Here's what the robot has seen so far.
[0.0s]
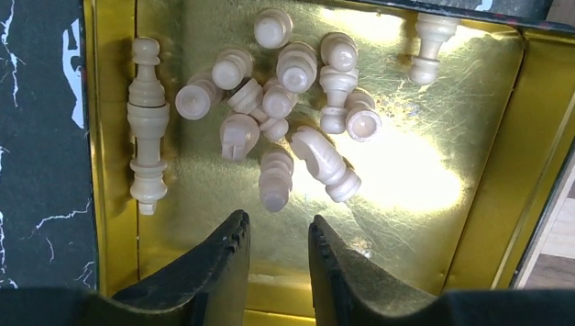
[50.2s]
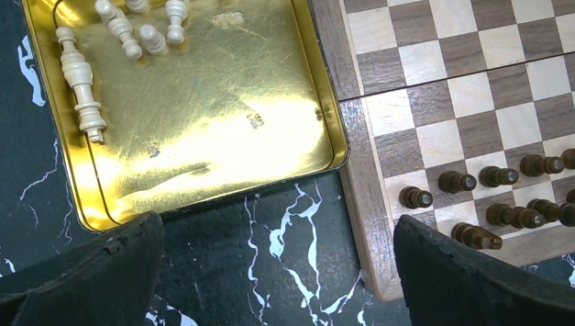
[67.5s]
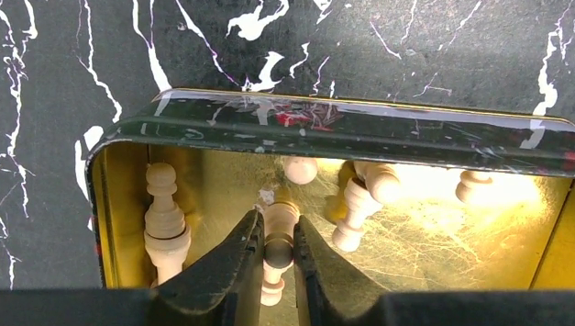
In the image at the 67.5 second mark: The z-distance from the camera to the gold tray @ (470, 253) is 0.170 m.
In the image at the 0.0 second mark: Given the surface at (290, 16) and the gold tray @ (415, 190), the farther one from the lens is the gold tray @ (415, 190).
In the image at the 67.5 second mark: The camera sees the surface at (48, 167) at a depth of 0.164 m.
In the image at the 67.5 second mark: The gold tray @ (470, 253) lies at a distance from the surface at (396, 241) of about 0.033 m.
